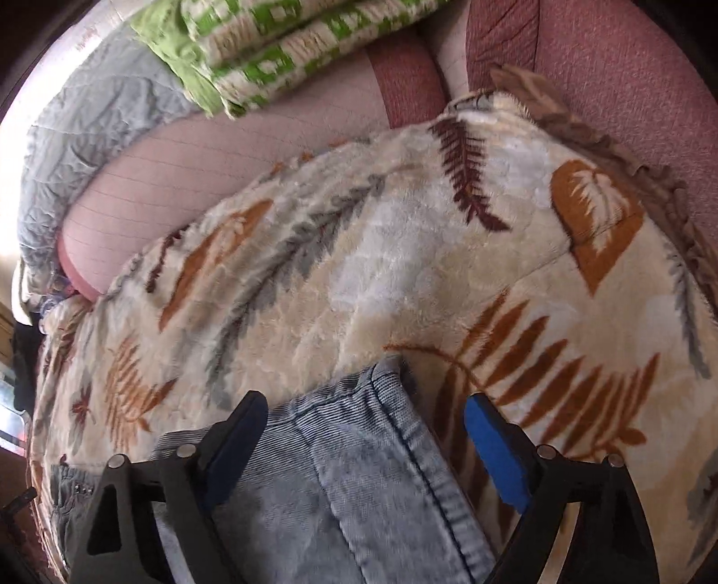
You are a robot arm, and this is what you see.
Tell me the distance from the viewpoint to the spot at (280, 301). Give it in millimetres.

About 198 millimeters

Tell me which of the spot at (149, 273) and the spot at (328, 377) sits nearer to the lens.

The spot at (328, 377)

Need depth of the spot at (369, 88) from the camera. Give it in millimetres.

About 258 millimeters

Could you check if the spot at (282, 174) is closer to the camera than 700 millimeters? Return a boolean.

True

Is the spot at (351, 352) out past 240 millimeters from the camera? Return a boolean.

False

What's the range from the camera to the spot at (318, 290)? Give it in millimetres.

About 191 millimeters

